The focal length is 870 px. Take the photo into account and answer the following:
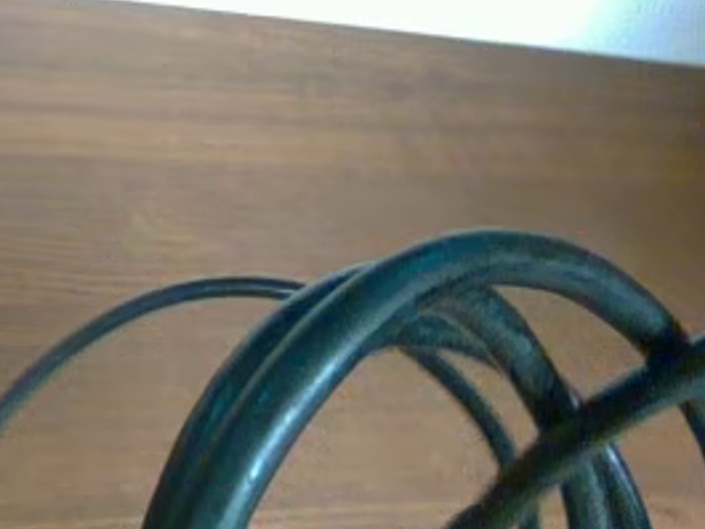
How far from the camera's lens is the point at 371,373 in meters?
0.554

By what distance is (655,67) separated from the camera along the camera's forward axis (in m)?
0.916

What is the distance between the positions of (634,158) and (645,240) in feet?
0.304

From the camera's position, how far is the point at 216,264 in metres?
0.541

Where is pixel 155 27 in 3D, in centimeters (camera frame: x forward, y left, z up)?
(63.0, 14.4, 17.4)

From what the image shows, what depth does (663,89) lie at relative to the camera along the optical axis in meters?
0.902

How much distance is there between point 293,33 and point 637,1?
0.319m

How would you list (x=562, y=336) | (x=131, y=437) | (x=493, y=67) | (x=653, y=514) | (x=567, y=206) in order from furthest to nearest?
(x=493, y=67) → (x=567, y=206) → (x=562, y=336) → (x=653, y=514) → (x=131, y=437)

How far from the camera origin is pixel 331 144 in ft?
2.131

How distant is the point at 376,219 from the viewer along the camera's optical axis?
2.065ft

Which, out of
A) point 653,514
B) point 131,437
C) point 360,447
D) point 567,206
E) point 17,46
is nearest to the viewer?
point 131,437

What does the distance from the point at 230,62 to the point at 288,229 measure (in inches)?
5.84

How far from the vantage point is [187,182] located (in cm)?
56.7

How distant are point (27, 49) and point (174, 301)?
20.8 cm

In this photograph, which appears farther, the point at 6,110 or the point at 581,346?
the point at 581,346

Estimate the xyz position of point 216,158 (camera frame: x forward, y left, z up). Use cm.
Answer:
(59.0, 9.3, 7.3)

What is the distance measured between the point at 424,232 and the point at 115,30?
0.866 ft

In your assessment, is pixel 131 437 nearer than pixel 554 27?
Yes

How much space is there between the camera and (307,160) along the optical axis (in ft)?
2.065

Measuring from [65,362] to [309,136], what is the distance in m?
0.270

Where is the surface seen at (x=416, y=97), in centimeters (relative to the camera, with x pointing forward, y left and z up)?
(72.5, -4.6, 13.2)

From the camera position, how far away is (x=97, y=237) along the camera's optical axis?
1.672 ft

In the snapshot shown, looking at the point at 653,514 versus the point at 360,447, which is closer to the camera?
the point at 360,447
